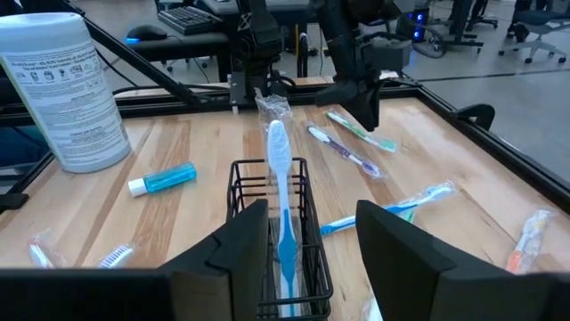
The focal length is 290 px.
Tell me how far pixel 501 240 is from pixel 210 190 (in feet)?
1.21

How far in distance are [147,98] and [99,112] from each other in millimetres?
238

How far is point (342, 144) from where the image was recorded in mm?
506

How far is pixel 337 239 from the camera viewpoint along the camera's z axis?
33.6cm

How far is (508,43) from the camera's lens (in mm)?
4151

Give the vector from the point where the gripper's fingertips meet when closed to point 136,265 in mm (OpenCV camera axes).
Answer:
(-171, 94, 201)

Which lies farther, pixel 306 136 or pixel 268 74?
pixel 268 74

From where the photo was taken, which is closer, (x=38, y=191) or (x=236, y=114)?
(x=38, y=191)

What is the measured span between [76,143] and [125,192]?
0.10m

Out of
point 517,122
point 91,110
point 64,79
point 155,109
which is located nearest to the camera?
point 64,79

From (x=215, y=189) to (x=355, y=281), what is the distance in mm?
224

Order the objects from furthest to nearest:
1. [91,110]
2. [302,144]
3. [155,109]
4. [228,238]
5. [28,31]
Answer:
1. [155,109]
2. [302,144]
3. [91,110]
4. [28,31]
5. [228,238]

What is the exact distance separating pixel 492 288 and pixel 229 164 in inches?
17.23

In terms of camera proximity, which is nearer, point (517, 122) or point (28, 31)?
point (28, 31)

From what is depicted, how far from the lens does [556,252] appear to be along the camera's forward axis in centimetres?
31.4

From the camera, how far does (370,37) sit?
0.41 metres

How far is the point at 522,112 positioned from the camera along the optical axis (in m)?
2.50

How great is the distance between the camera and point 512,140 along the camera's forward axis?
7.018 feet

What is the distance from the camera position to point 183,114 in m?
0.61

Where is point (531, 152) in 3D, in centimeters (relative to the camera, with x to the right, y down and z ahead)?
(172.2, -6.0, 200.3)

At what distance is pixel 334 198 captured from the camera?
15.51 inches

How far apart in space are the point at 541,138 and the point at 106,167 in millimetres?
2801

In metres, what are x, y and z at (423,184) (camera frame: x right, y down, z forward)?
(0.199, 0.032, 0.414)

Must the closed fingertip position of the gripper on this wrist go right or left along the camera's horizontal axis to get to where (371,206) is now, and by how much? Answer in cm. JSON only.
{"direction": "right", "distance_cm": 1.8}

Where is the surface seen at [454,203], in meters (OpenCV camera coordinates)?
(0.224, 0.056, 0.380)

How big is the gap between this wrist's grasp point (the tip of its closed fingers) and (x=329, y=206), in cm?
27.9

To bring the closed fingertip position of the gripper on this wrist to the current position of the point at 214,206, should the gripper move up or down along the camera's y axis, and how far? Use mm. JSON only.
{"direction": "down", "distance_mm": 41}
